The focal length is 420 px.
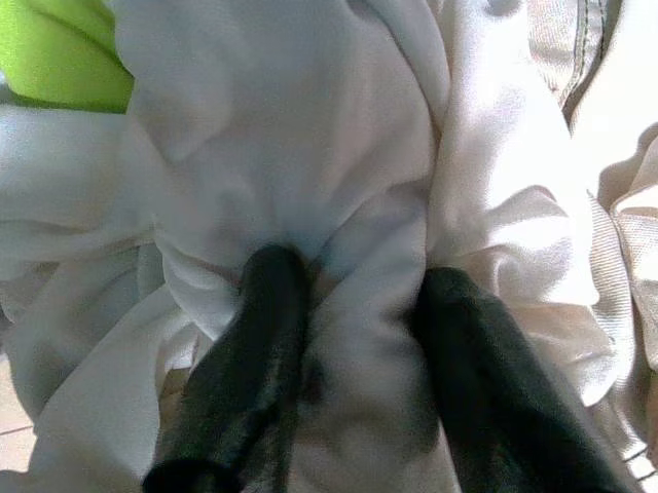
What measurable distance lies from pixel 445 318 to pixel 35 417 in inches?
4.39

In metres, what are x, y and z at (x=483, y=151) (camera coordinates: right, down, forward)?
(0.034, -0.020, 0.091)

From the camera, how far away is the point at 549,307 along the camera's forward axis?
4.01 inches

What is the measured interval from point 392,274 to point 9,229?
0.10m

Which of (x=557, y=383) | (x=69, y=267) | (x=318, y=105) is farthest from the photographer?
(x=69, y=267)

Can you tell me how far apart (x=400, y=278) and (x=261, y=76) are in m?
0.05

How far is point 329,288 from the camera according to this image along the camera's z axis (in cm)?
9.0

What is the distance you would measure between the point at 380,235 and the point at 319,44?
0.04 metres

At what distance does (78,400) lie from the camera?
0.10 m

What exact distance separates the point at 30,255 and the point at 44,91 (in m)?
0.04

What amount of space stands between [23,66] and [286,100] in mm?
62

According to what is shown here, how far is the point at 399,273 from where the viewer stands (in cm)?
8.5

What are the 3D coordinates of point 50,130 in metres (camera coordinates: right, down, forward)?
(-0.066, -0.026, 0.098)

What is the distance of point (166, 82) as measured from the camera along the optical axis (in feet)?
0.27

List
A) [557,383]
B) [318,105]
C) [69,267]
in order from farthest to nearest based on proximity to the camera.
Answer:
[69,267], [318,105], [557,383]

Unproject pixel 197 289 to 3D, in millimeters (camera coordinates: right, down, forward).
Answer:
(-29, 10, 93)

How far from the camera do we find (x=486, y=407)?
61 mm

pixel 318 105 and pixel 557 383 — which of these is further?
pixel 318 105

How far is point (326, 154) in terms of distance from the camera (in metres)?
0.09

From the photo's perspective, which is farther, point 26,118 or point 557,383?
point 26,118

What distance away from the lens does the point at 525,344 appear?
66 millimetres

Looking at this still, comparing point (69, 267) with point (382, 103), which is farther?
point (69, 267)

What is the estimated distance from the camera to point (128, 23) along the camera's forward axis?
8.2 centimetres
